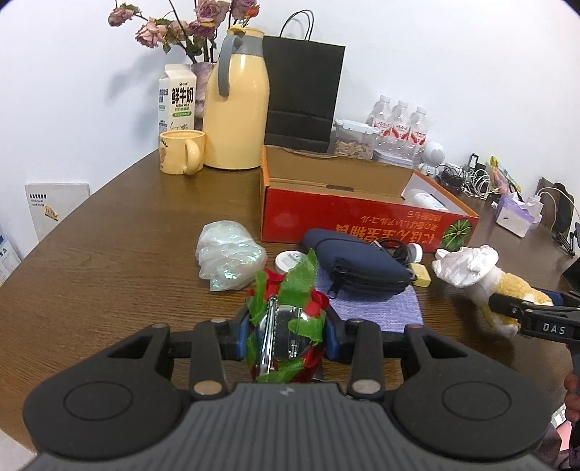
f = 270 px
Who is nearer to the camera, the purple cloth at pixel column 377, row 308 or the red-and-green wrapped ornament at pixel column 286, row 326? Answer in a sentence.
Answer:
The nearer one is the red-and-green wrapped ornament.
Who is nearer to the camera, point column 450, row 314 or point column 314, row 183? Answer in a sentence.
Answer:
The nearer one is point column 450, row 314.
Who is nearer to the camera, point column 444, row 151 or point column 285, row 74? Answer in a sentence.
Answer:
The nearer one is point column 285, row 74.
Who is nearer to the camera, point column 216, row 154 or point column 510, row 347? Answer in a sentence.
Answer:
The nearer one is point column 510, row 347.
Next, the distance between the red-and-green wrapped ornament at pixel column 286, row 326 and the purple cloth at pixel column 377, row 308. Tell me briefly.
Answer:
12.0 cm or so.
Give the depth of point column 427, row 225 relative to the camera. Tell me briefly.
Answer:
Maybe 33.5 cm.
